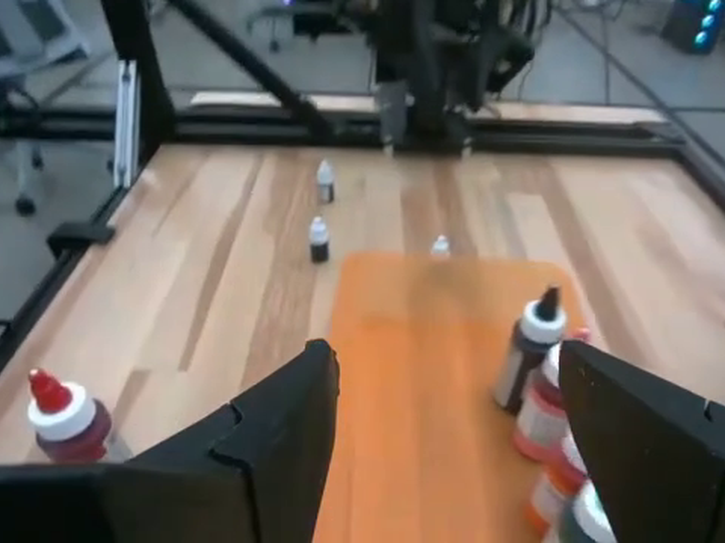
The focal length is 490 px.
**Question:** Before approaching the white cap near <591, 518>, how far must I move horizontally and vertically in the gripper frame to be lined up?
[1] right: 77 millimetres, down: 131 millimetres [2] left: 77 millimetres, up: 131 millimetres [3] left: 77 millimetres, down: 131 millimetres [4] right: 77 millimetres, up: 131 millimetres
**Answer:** 1

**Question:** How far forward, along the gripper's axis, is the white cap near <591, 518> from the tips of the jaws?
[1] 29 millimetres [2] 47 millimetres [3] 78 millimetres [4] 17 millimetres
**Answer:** 3

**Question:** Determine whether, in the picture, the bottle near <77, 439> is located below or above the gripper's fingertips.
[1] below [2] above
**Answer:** 1

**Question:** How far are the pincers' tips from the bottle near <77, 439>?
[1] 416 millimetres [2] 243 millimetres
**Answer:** 2

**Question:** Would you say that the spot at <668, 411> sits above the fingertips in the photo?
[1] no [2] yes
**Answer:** 1

